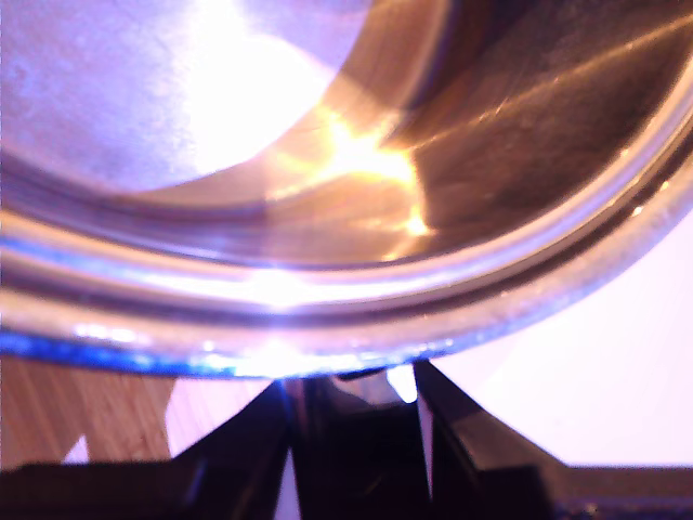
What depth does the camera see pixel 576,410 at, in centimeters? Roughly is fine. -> 44 centimeters
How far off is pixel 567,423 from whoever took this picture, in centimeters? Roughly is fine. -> 44 centimeters
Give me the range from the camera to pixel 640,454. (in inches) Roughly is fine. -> 17 inches
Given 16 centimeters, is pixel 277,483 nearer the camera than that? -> yes
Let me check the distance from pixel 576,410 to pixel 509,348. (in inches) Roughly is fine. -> 3 inches
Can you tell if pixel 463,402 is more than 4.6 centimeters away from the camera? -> yes
